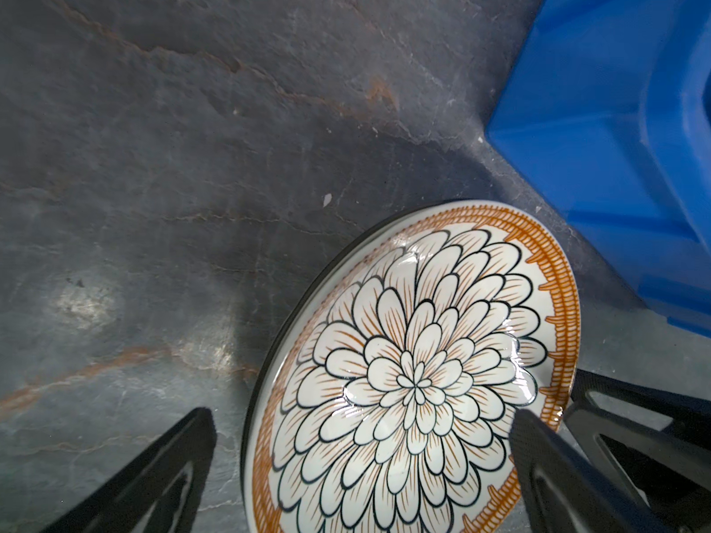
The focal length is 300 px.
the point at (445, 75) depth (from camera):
6.5 in
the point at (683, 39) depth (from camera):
3.7 in
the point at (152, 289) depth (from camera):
5.1 in
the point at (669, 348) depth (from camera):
15.3 in
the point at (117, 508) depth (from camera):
2.5 in
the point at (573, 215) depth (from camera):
8.4 in
